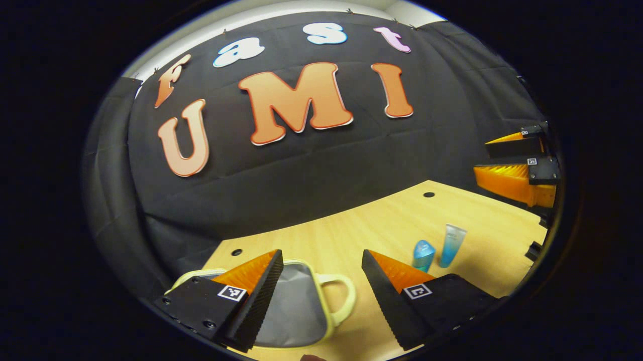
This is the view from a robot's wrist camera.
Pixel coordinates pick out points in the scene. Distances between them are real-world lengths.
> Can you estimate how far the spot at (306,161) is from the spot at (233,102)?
I'd say 390 mm.
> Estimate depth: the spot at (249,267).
Its depth is about 99 mm.
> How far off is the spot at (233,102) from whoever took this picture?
That's 461 mm.
